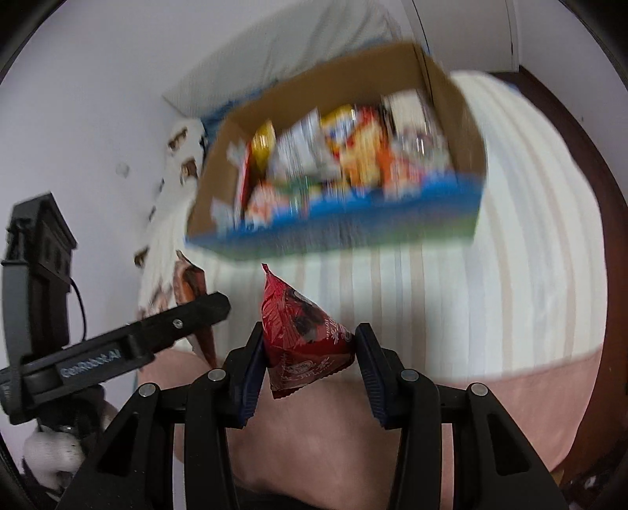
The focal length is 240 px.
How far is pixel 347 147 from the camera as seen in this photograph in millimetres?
273

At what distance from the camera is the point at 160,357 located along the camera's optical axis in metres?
0.400

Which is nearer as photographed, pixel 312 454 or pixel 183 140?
pixel 312 454

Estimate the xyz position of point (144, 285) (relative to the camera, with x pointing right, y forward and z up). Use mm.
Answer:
(-441, 520, -54)

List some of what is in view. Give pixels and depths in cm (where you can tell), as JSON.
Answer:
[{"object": "brown packet", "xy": [192, 290], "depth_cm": 14.2}, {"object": "red triangular snack packet", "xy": [301, 333], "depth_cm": 9.4}, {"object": "pink blanket", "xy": [549, 393]}]

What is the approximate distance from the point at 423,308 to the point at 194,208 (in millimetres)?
312

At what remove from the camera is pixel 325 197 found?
28.5 centimetres

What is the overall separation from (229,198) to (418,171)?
0.903ft

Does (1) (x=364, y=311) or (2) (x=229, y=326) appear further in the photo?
(2) (x=229, y=326)

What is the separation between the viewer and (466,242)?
0.207 metres

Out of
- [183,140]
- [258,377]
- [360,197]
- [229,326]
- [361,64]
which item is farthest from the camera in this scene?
[183,140]

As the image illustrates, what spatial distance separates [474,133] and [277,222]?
7.06 inches

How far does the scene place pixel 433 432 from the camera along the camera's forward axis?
0.152 feet

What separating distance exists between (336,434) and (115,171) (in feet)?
4.797

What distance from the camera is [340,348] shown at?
0.330ft

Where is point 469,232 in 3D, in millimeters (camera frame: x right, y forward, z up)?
(145, 188, 30)

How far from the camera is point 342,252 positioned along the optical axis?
0.892ft

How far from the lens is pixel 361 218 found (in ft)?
0.605
